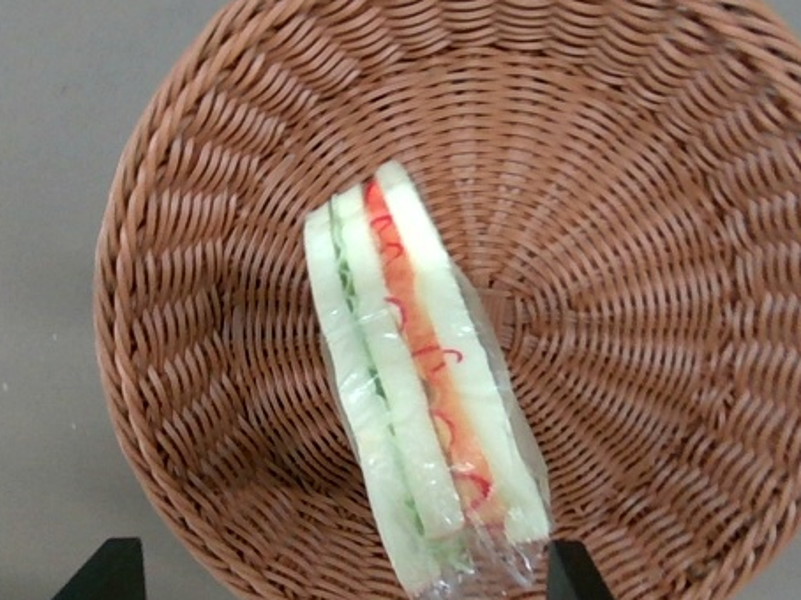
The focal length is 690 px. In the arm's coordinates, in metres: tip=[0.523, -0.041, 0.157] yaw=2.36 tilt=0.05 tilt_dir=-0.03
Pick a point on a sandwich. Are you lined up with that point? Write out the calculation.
Sandwich: at (424, 396)
Going straight down, the gripper lands at: (365, 480)
Error right in the image ≈ 0.018 m
Error up in the image ≈ 0.022 m
Image right, in the arm's axes = (cos(yaw), sin(yaw)) = (cos(2.36), sin(2.36)) = (-0.710, 0.704)
Image up, in the arm's axes = (-sin(yaw), cos(yaw)) = (-0.704, -0.710)
Move = error right × image right + error up × image up = 0.018 × (-0.710, 0.704) + 0.022 × (-0.704, -0.710) = (-0.028, -0.003) m
Goal = tip + move = (0.523, -0.041) + (-0.028, -0.003) = (0.495, -0.044) m
Distance to move = √((-0.028)² + (-0.003)²) = 0.028 m
Lined up (within 0.02 m)? 0.028 ≥ 0.02, so no
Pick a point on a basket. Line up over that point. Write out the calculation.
Basket: at (680, 165)
Going straight down, the gripper lands at: (365, 480)
Error right in the image ≈ 0.122 m
Error up in the image ≈ 0.094 m
Image right, in the arm's axes = (cos(yaw), sin(yaw)) = (cos(2.36), sin(2.36)) = (-0.710, 0.704)
Image up, in the arm's axes = (-sin(yaw), cos(yaw)) = (-0.704, -0.710)
Move = error right × image right + error up × image up = 0.122 × (-0.710, 0.704) + 0.094 × (-0.704, -0.710) = (-0.153, 0.019) m
Goal = tip + move = (0.523, -0.041) + (-0.153, 0.019) = (0.370, -0.022) m
Distance to move = √((-0.153)² + 0.019²) = 0.154 m
Already lined up (within 0.02 m)? 0.154 ≥ 0.02, so no
